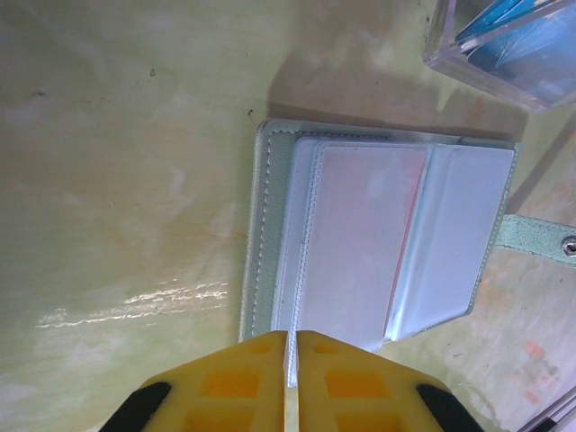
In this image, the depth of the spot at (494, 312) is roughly 25 cm.
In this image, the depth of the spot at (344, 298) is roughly 14 cm.
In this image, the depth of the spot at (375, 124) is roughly 13 cm.
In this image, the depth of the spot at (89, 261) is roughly 9 cm.
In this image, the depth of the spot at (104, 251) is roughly 9 cm.
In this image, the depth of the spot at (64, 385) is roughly 10 cm.
